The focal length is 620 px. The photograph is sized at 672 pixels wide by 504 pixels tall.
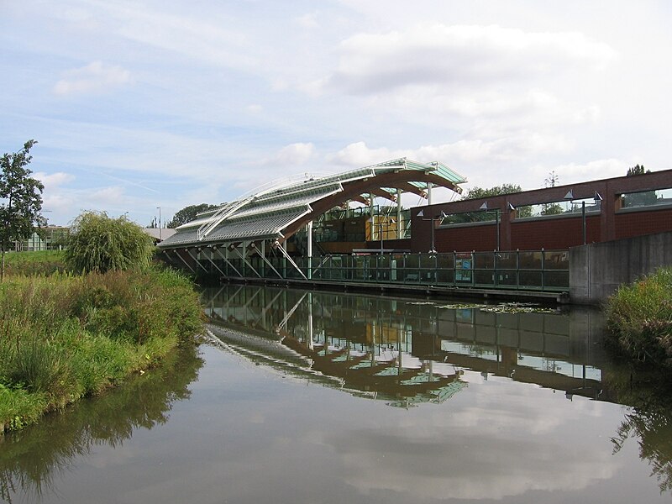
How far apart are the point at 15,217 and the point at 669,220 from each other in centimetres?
3466

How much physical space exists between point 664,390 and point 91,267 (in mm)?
19577

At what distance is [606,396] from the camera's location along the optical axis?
9.69 metres

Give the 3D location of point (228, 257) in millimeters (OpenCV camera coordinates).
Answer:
(-10406, 531, 60375)

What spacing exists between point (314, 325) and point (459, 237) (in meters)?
22.0

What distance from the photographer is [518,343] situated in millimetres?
15227

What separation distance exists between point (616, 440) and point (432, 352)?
6757 millimetres

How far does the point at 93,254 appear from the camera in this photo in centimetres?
2306

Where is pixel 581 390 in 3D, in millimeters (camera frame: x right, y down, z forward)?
(4025, 2264, 10180)

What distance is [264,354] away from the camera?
585 inches

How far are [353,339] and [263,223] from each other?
32854 mm

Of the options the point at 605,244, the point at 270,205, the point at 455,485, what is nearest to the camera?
the point at 455,485

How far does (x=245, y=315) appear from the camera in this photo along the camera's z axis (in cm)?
2491

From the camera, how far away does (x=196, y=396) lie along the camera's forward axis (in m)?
10.3

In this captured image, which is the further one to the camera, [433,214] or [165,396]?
[433,214]

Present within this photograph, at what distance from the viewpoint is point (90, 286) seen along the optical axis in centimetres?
1361

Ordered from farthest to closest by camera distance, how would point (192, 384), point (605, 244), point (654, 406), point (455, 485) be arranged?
1. point (605, 244)
2. point (192, 384)
3. point (654, 406)
4. point (455, 485)

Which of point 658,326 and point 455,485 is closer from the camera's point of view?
point 455,485

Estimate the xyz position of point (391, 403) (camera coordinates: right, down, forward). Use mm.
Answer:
(860, 2333, 9562)

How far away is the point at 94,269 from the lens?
20.7m

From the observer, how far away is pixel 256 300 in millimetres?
33312

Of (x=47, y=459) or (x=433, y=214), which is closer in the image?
(x=47, y=459)

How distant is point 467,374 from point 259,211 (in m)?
41.5
